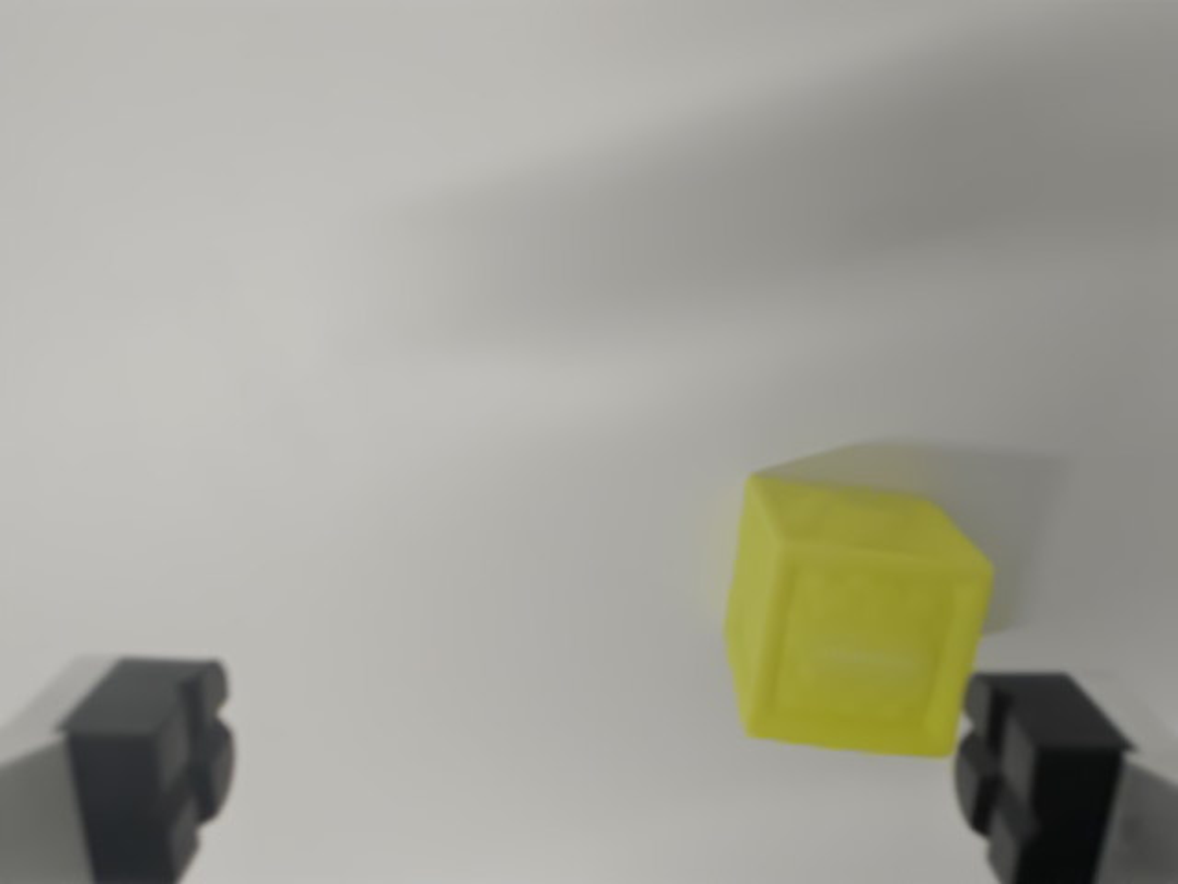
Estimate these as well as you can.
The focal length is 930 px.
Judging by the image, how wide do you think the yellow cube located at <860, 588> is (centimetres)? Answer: 7.0
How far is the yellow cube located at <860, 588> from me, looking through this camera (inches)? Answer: 9.1
